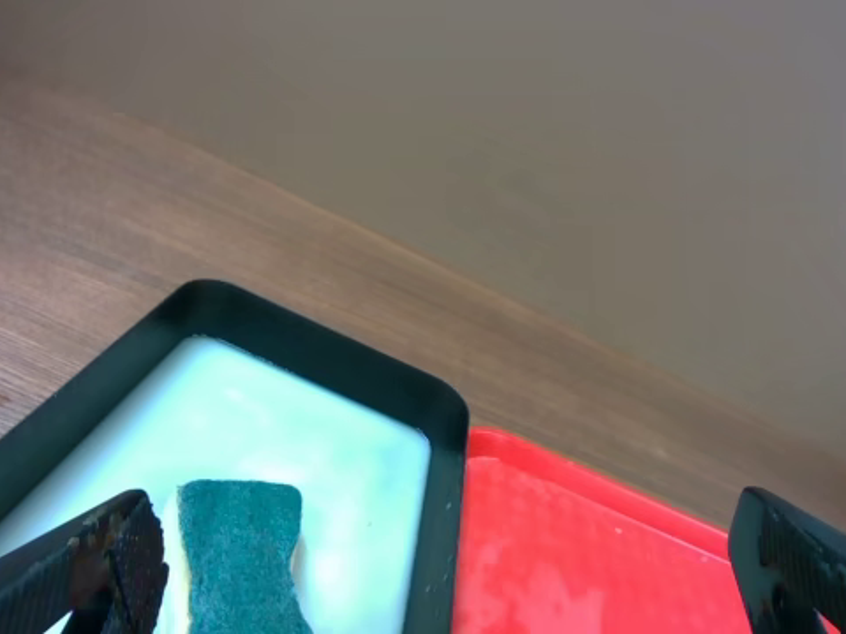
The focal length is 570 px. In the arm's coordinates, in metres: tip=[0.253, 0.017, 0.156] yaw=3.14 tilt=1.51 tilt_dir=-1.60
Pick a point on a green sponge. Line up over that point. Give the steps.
Green sponge: at (244, 546)
Spot straight below the gripper: below the picture
Offset right in the picture: about -0.021 m
Offset up in the picture: about 0.090 m
Picture right, in the arm's axes = (cos(yaw), sin(yaw)) = (cos(3.14), sin(3.14)) = (-1.000, 0.002)
Picture up, in the arm's axes = (-sin(yaw), cos(yaw)) = (-0.002, -1.000)
Move = offset right * picture right + offset up * picture up = -0.021 * (-1.000, 0.002) + 0.090 * (-0.002, -1.000) = (0.021, -0.090) m
New position = tip + move = (0.253, 0.017) + (0.021, -0.090) = (0.274, -0.073) m
Length of the move = sqrt(0.021^2 + (-0.090)^2) = 0.092 m
Lined up already (within 0.02 m)? 0.092 >= 0.02, so no
